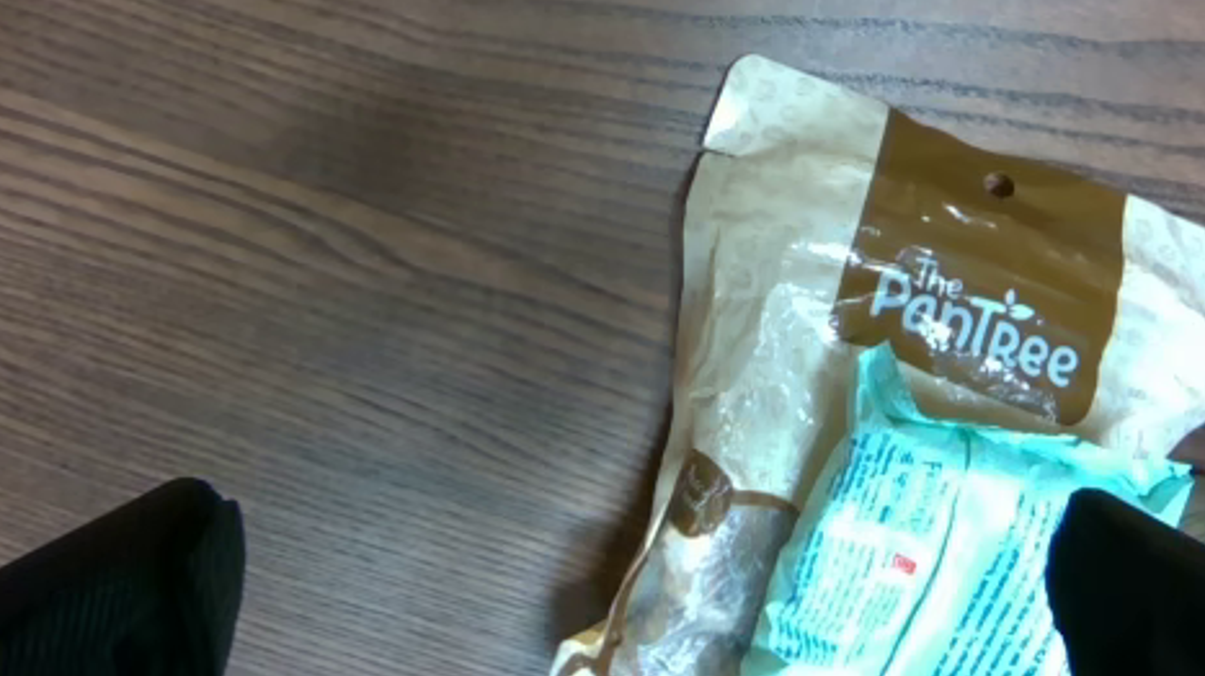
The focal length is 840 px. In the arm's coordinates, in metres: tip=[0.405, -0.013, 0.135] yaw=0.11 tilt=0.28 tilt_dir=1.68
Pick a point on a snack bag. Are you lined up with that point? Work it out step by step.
Snack bag: pixel (1054, 300)
Spot straight below the gripper: (626, 268)
Error right in the picture ~ 0.108 m
Error up in the picture ~ -0.001 m
Picture right, in the arm's axes = (cos(yaw), sin(yaw)) = (cos(0.11), sin(0.11)) = (0.994, 0.110)
Picture up, in the arm's axes = (-sin(yaw), cos(yaw)) = (-0.110, 0.994)
Move = error right * picture right + error up * picture up = 0.108 * (0.994, 0.110) + (-0.001) * (-0.110, 0.994) = (0.107, 0.011) m
Target = tip + move = (0.405, -0.013) + (0.107, 0.011) = (0.512, -0.002) m
Distance to move = sqrt(0.107**2 + 0.011**2) = 0.108 m
Lined up (within 0.02 m)? 0.108 >= 0.02, so no
